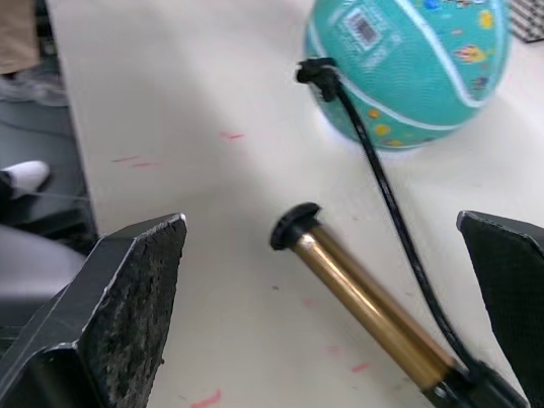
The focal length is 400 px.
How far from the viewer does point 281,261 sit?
292 mm

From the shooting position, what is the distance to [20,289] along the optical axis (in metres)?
0.394

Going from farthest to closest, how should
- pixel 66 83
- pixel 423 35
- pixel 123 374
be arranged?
pixel 66 83
pixel 423 35
pixel 123 374

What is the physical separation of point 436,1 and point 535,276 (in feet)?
0.831

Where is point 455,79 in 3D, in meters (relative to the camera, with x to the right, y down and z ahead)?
(0.132, -0.090, 0.277)

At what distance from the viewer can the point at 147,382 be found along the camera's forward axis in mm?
74

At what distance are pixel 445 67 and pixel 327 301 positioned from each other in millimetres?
184

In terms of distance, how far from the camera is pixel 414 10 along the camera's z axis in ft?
0.867

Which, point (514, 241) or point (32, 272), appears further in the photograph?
point (32, 272)

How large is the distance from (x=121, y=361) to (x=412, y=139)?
305 mm

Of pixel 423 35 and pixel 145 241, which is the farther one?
pixel 423 35

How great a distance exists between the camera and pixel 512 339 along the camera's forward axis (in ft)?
0.261

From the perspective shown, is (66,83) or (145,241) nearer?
(145,241)

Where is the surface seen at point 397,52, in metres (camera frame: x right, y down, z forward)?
(0.088, -0.106, 0.272)

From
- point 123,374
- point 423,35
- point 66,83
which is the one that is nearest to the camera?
point 123,374

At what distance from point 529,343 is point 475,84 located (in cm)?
26.3

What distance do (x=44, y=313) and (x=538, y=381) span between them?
87mm

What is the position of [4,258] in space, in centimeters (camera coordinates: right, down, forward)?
(-26.3, 5.4, 39.4)

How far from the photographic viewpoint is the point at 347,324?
0.269 m

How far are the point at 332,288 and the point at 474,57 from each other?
0.631ft

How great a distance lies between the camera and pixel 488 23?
0.892 ft

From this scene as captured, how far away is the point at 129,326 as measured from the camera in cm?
6.8

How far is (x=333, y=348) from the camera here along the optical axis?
25.9 cm
